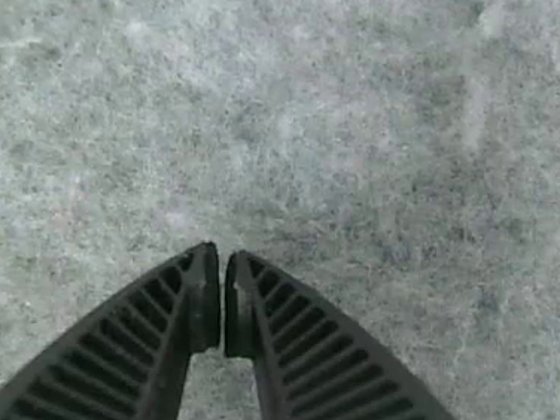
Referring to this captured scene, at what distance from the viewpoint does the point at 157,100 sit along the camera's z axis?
0.161m

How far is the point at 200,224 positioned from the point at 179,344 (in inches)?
2.07

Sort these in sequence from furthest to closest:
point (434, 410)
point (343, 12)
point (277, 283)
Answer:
1. point (343, 12)
2. point (277, 283)
3. point (434, 410)

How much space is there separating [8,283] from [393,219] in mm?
92

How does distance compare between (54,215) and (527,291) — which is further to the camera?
(527,291)

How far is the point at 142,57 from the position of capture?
161 millimetres

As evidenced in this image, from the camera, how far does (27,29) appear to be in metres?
0.155

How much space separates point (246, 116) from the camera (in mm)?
165

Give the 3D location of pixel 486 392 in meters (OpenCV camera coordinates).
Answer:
(0.051, 0.045, 0.171)

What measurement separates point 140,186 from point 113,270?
0.020 m

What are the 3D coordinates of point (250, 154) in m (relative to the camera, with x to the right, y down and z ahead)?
(-0.007, -0.014, 0.164)

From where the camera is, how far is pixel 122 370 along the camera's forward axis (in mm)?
100

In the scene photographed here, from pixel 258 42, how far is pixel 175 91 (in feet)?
0.082

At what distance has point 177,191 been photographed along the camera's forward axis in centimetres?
16.0

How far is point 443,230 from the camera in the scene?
0.173m

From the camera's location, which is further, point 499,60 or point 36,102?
point 499,60

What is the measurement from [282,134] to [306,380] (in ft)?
0.273

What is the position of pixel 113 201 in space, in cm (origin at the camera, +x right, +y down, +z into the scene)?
(-3.9, -0.2, 15.6)

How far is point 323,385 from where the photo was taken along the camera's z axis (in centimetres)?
9.5

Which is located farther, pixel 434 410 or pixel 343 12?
pixel 343 12

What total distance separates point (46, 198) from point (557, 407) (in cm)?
13.6

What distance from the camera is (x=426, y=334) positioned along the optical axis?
0.169 meters

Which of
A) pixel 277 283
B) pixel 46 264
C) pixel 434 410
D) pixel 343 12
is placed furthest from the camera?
pixel 343 12
